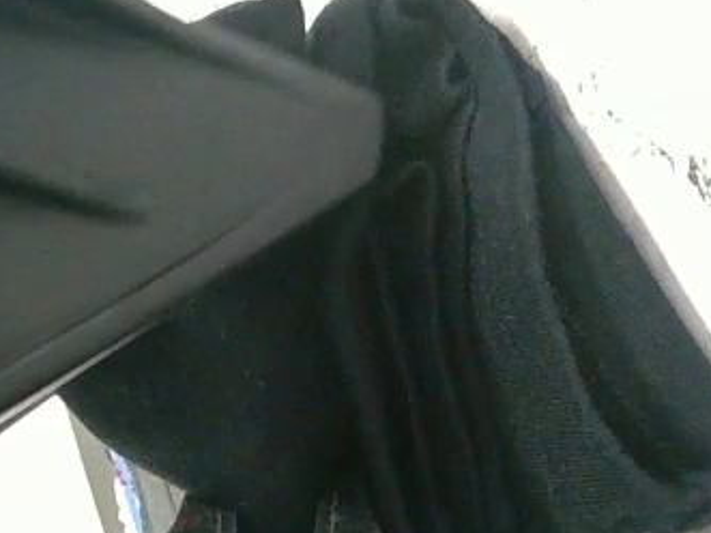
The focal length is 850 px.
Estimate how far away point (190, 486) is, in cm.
12.0
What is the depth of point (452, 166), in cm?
11.1
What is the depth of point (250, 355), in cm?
11.6
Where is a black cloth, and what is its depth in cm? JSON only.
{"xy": [465, 340], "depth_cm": 11.7}
